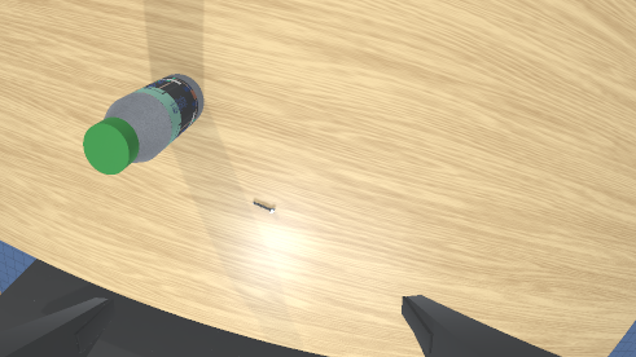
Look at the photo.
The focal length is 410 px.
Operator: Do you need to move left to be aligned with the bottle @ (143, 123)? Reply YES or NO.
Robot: YES
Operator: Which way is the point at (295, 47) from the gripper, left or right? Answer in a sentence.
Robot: For alignment with the point at (295, 47), the direction of travel is right.
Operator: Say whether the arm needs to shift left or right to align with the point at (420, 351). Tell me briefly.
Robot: The point at (420, 351) lies to the gripper's right.
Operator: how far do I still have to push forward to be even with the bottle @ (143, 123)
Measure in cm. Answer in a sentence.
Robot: Measured along the approach axis, the fingertips are short of the bottle @ (143, 123) by 9.8 centimeters.
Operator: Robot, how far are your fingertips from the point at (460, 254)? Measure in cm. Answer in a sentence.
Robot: The separation between the fingertips and the point at (460, 254) measures 27.2 centimeters.
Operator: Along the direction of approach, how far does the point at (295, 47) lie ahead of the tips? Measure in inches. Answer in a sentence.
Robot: Moving straight along its axis, the tool tip reaches the level of the point at (295, 47) after 6.7 inches.
